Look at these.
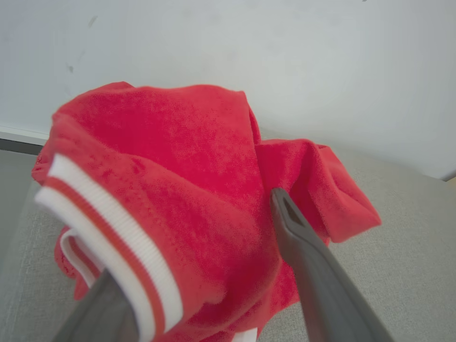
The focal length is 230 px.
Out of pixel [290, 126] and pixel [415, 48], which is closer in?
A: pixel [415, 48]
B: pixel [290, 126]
A
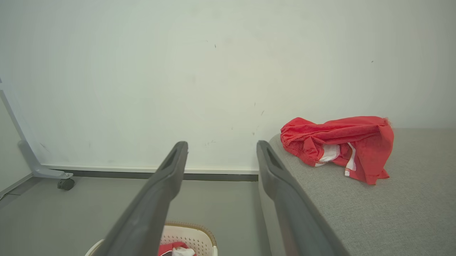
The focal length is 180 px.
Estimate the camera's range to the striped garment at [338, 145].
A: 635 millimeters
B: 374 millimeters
B
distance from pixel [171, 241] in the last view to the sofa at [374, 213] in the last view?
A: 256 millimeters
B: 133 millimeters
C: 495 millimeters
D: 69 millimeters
C
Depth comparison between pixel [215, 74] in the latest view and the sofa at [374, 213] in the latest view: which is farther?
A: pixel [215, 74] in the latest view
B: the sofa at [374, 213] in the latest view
A
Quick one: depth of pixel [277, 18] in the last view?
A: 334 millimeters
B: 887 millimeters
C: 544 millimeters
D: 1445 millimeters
C
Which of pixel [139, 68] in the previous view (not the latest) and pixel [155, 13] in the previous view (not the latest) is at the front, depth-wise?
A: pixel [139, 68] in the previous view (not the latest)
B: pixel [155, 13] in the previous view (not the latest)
B
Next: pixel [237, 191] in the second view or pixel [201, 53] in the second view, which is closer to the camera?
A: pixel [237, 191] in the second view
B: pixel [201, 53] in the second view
B
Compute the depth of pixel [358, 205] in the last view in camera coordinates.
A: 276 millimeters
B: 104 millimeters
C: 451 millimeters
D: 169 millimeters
A
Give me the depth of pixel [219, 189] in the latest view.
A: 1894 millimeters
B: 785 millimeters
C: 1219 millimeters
B
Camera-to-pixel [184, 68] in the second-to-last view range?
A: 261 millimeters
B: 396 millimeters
B
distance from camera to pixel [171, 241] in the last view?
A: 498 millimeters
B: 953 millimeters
A
